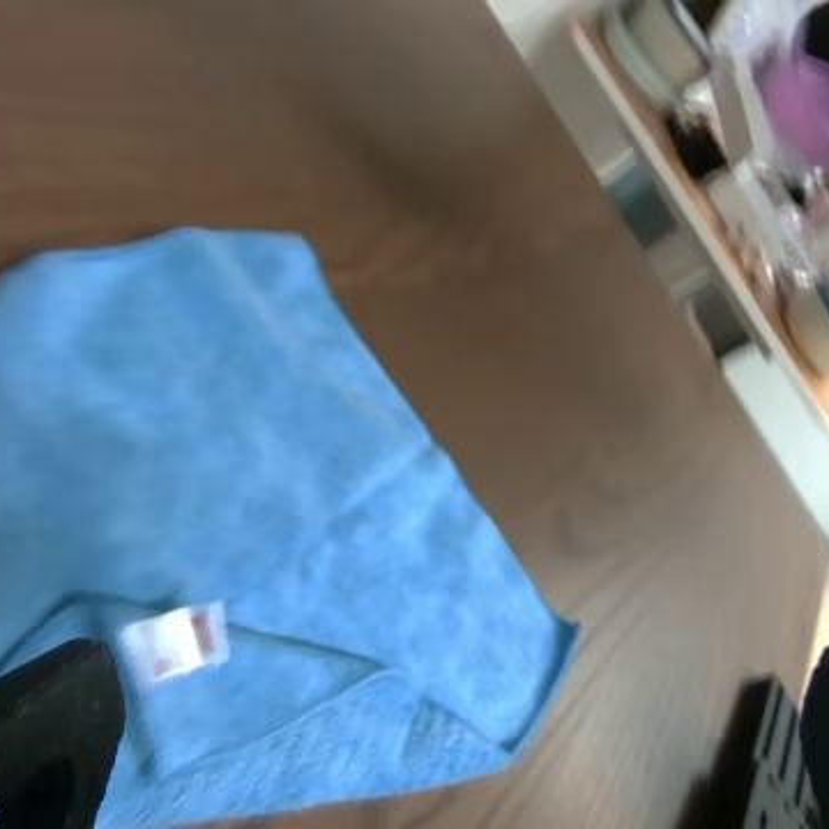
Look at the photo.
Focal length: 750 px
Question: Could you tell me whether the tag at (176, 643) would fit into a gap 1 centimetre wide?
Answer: no

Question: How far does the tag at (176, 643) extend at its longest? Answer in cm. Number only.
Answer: 3

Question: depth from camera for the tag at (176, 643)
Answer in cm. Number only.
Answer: 25

